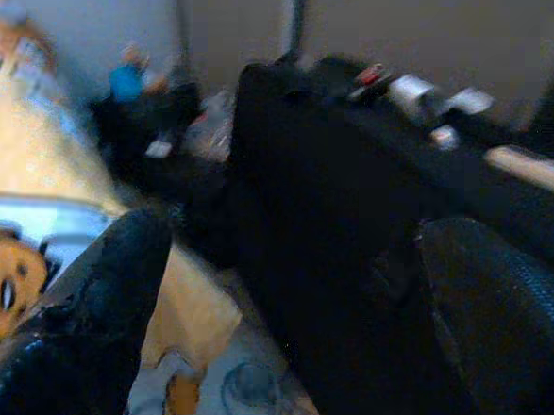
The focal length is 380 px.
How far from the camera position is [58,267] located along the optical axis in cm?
33.6

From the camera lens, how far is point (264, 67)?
27.23 inches

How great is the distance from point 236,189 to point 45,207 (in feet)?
1.76

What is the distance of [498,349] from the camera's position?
6.9cm

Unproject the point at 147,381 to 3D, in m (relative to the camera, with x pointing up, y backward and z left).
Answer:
(-0.222, -0.488, 0.165)

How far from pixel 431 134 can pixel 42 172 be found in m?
0.44

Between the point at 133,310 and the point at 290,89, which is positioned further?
the point at 290,89

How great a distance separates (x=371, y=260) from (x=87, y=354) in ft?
1.49

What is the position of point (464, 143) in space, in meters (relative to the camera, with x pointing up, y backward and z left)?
(0.076, -0.462, -0.224)

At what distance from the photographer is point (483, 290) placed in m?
0.07

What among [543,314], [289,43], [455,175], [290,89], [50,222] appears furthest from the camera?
[289,43]

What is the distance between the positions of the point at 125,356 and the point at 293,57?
2.377 ft

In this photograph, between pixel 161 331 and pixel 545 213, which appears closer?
pixel 545 213

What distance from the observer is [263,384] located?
2.659ft

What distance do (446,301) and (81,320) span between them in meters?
0.07

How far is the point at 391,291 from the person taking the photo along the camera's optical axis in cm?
46.3

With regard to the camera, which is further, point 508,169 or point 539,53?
point 539,53

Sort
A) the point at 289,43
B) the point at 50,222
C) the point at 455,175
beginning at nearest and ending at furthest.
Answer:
the point at 50,222 < the point at 455,175 < the point at 289,43

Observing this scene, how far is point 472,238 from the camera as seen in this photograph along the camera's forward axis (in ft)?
0.27

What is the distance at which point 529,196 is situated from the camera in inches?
14.77

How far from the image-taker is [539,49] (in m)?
0.61

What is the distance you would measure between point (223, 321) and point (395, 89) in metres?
0.39

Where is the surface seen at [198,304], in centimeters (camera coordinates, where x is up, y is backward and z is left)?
(-11.6, -45.9, 9.4)
